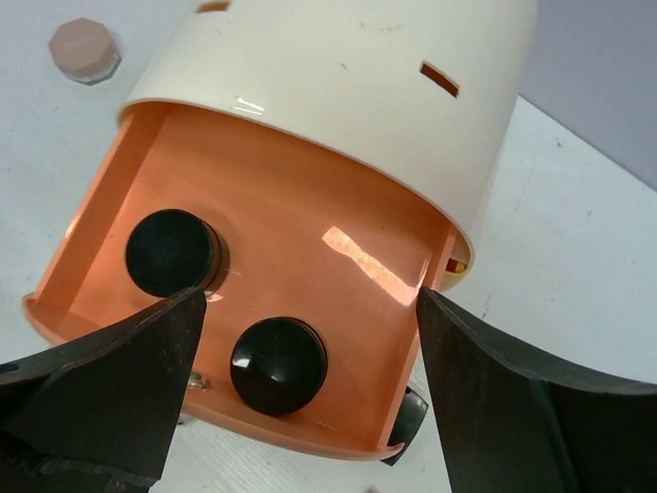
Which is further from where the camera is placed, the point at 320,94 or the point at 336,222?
the point at 336,222

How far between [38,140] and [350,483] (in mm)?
481

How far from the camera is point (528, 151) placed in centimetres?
44.0

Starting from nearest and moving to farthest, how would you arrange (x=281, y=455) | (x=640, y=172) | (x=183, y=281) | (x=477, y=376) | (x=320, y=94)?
(x=477, y=376) → (x=320, y=94) → (x=183, y=281) → (x=281, y=455) → (x=640, y=172)

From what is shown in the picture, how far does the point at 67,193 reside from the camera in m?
0.431

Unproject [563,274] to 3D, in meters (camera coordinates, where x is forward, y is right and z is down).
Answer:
(0.406, 0.235, 0.028)

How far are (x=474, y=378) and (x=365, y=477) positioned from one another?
0.320 m

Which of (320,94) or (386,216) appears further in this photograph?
(386,216)

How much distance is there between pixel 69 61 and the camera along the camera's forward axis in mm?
441

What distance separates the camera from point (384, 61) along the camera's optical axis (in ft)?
0.584

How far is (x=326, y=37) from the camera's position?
0.177m

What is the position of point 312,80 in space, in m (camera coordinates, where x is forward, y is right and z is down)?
(0.171, -0.007, -0.069)

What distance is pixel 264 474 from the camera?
1.186 ft

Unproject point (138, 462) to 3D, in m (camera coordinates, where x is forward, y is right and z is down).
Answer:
(0.098, -0.046, 0.053)

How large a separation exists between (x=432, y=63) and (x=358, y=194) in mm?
79

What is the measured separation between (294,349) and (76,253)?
5.07 inches

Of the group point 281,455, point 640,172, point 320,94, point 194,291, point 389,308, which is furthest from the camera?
point 640,172

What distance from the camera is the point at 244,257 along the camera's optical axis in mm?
232

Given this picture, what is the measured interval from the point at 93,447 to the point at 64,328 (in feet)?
0.472

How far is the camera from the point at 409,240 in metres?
0.229

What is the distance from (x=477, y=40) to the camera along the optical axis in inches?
7.82

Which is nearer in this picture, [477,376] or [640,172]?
[477,376]

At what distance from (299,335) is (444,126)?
0.392 ft
